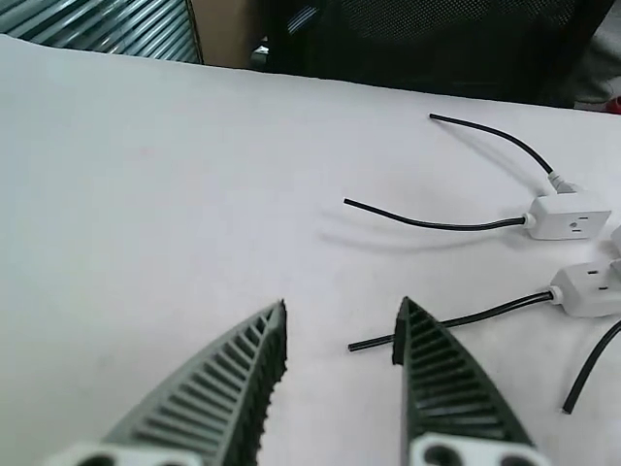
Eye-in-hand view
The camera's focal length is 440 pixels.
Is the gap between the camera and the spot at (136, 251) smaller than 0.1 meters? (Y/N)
N
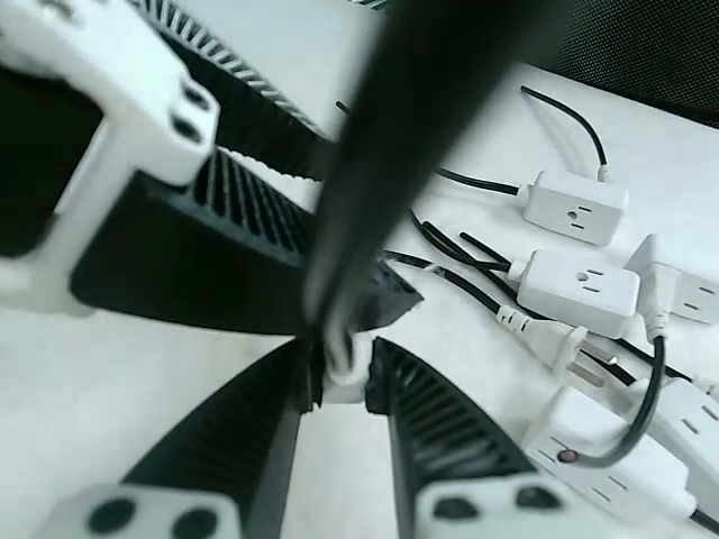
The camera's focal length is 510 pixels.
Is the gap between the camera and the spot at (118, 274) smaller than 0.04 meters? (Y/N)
N
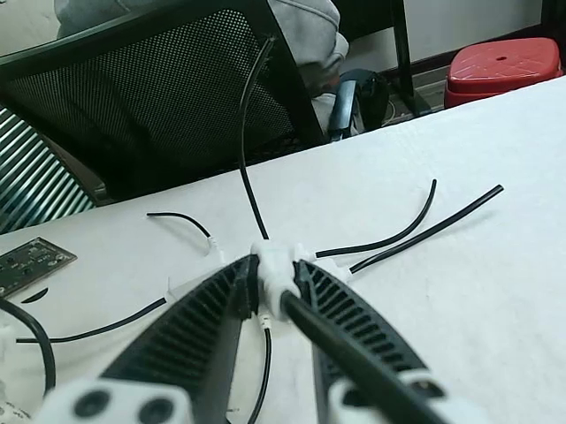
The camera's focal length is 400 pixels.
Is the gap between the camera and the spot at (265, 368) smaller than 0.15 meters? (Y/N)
N
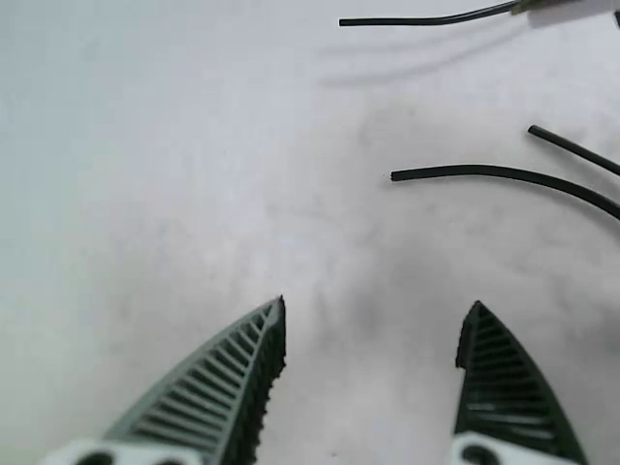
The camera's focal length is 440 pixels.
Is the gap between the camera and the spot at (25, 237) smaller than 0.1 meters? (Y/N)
N
